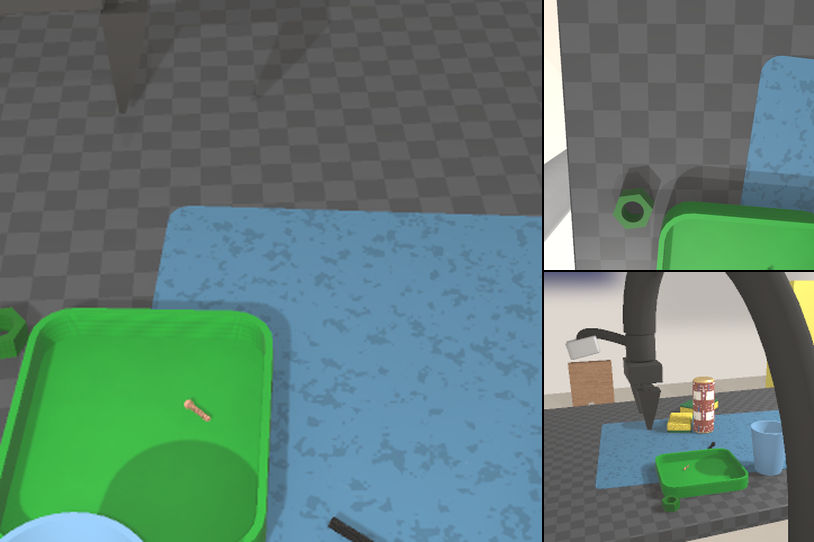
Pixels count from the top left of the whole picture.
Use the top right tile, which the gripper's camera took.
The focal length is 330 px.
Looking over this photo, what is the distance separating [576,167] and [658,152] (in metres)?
0.063

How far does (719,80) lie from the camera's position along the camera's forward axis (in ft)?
0.771

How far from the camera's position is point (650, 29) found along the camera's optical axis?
23.0 cm

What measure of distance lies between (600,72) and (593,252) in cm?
14.1

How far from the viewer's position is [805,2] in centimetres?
22.3

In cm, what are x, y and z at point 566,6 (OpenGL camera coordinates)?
(-7.6, 8.7, -22.8)

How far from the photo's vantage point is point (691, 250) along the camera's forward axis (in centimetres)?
25.9

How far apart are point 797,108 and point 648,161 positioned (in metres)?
0.115

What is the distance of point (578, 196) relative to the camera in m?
0.257

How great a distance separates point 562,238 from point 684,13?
4.098 ft

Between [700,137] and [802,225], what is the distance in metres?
0.095

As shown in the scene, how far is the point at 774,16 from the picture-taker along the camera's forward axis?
225mm

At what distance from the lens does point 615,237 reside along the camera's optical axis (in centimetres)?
26.3

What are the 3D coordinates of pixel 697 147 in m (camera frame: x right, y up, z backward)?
(0.014, -0.009, -0.246)

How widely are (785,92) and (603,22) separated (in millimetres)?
136

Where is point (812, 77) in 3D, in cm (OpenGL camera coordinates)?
(9.4, 4.1, -23.2)

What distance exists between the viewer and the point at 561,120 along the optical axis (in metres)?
1.195

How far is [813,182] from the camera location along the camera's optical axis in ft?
0.814
